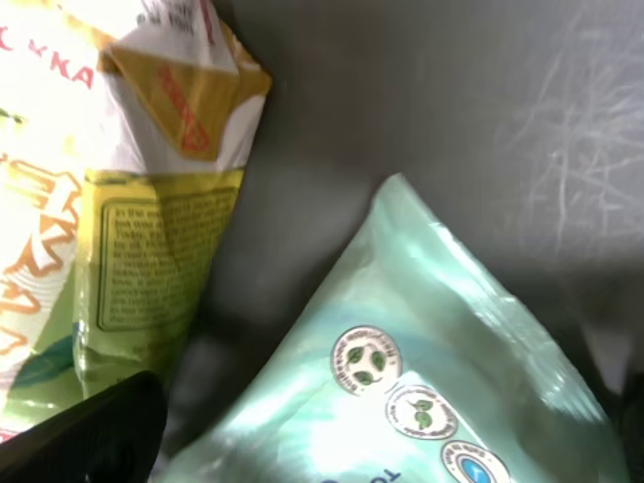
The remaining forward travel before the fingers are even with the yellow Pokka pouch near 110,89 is 0.6 cm.
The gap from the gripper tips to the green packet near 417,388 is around 0.8 cm.
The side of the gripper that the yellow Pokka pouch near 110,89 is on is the left.
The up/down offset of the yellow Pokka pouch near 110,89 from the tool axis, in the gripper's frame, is 6.3 cm up.
